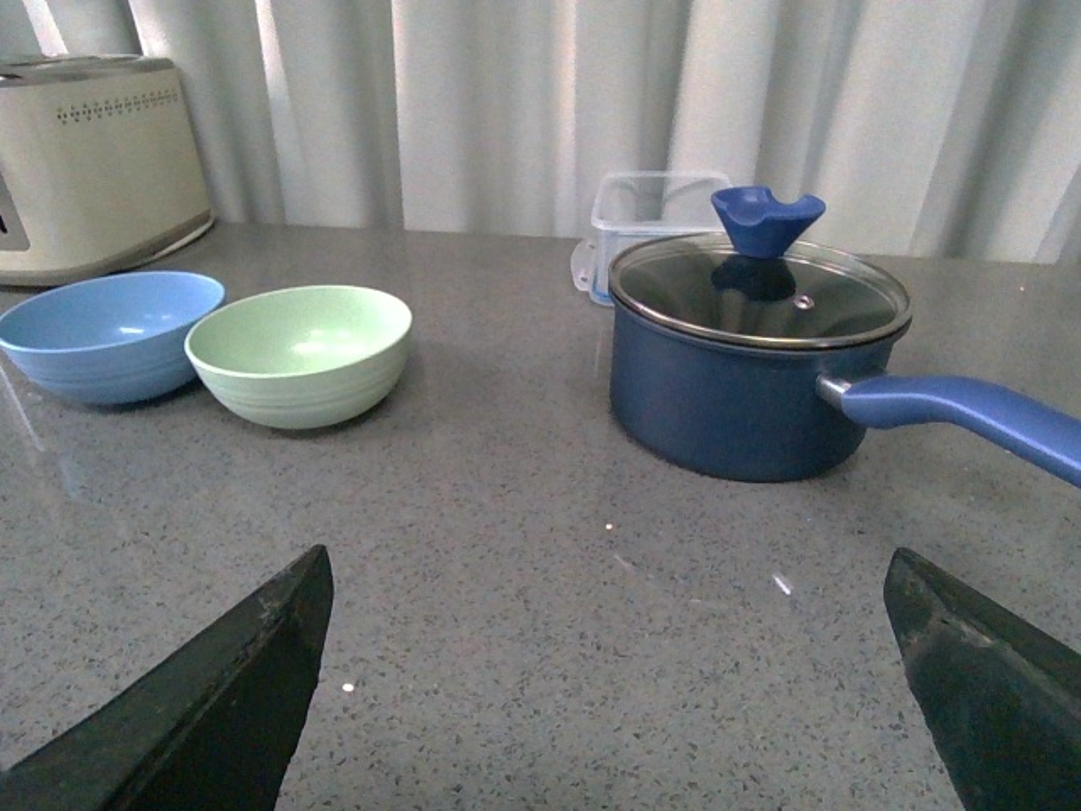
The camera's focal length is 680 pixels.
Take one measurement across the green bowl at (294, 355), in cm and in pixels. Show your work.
Real size ≈ 12.6 cm
Edge pixels: (188, 357), (406, 357)
Size in pixels = 406 - 188 = 218 px
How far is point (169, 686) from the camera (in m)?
0.069
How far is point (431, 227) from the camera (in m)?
0.803
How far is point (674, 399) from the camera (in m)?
0.368
